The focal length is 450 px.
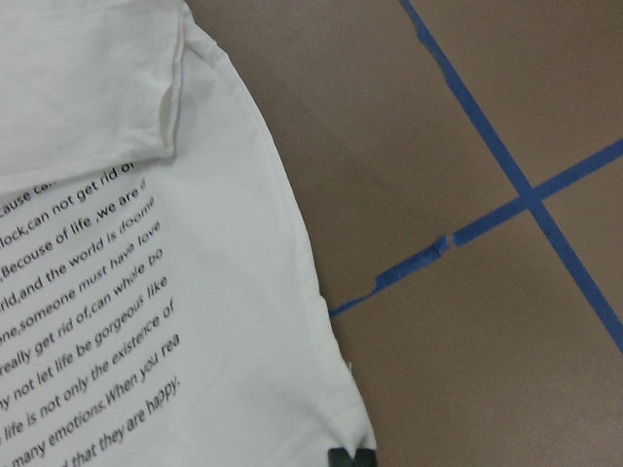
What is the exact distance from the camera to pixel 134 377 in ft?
0.952

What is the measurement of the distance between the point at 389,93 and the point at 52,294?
27.6cm

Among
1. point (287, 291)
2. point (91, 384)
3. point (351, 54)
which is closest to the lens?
point (287, 291)

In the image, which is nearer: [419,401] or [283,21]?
[419,401]

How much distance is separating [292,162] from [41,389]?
22.7 centimetres

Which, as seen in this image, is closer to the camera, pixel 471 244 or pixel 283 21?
pixel 471 244

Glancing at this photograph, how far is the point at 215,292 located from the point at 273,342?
0.179 ft

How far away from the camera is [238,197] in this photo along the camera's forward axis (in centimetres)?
29.8

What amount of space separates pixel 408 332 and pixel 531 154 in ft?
0.488

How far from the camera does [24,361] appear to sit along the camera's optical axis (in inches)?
11.67

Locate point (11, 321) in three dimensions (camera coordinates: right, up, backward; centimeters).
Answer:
(-20.3, -6.0, -30.2)

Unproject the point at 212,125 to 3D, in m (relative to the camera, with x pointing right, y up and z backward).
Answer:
(-0.071, 0.076, -0.321)

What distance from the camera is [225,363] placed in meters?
0.274

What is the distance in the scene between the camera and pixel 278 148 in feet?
1.104

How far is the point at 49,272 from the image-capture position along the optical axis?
308 mm

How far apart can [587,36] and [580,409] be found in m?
0.254

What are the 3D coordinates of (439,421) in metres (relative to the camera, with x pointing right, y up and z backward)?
(0.083, -0.124, -0.294)

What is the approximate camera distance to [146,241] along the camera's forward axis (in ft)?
1.012

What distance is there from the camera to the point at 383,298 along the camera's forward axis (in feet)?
1.017

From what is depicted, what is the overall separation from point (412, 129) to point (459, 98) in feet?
0.133

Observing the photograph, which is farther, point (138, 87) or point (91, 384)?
point (138, 87)

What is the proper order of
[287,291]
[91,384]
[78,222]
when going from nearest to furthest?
[287,291] < [91,384] < [78,222]

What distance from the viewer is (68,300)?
30.4cm
